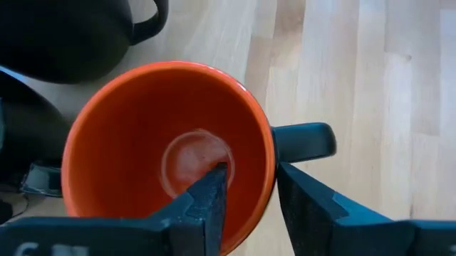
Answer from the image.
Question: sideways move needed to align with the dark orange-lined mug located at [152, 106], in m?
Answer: 0.05 m to the left

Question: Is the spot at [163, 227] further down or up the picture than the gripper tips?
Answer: down

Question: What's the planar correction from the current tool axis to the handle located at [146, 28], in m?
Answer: 0.08 m to the left / 0.07 m up

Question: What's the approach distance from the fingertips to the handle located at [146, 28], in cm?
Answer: 11 cm

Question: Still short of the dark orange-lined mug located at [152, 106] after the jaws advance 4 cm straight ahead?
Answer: nope

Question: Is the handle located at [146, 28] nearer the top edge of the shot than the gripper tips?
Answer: yep

